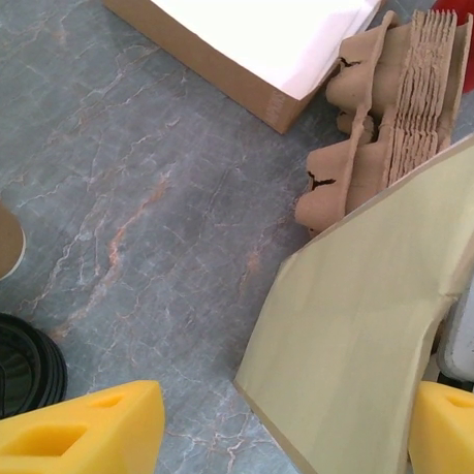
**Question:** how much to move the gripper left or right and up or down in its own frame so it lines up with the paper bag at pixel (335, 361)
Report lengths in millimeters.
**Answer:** 17 millimeters right; 20 millimeters down

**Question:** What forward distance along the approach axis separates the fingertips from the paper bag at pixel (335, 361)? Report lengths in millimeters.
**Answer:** ~36 millimeters

